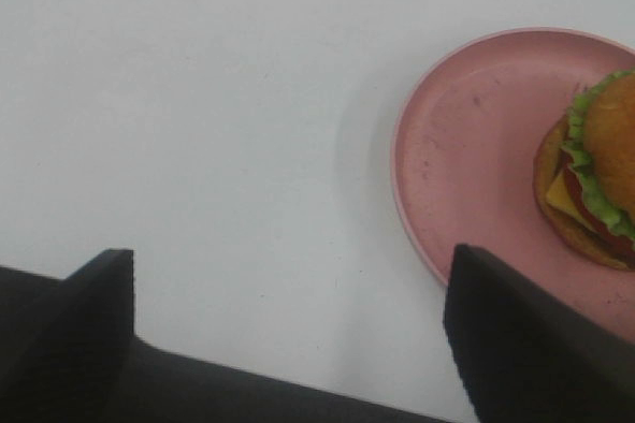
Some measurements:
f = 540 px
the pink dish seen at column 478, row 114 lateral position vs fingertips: right: 13.2 centimetres
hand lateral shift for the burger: right: 15.7 centimetres
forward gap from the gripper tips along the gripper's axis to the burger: 15.4 centimetres
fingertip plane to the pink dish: 24.4 centimetres
